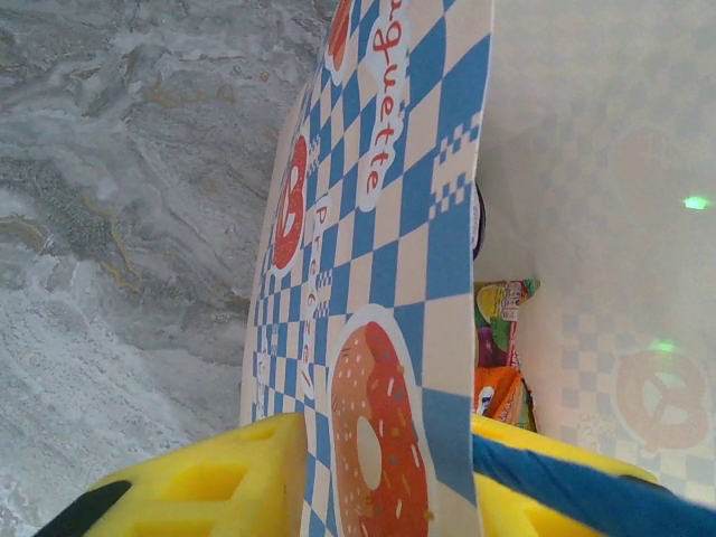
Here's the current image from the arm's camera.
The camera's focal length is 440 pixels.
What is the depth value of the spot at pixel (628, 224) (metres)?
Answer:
0.245 metres.
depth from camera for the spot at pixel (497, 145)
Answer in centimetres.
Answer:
32.1 centimetres.
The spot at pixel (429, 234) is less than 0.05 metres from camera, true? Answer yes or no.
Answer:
No.
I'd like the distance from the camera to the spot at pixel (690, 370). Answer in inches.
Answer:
8.8 inches.
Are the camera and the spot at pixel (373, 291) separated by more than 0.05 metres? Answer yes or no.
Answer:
Yes.
